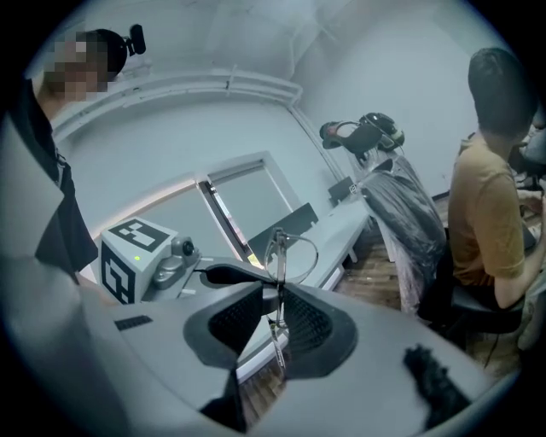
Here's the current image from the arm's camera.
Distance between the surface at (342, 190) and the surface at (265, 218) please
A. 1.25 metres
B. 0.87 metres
A
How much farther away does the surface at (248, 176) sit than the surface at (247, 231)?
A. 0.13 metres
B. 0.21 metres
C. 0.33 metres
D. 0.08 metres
B
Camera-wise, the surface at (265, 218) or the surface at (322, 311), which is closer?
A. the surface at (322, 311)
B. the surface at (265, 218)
A
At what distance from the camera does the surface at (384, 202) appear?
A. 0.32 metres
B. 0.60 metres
A
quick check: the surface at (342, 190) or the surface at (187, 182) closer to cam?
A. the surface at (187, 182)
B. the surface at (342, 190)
A
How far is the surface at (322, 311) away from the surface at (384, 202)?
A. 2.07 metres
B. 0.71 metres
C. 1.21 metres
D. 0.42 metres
D
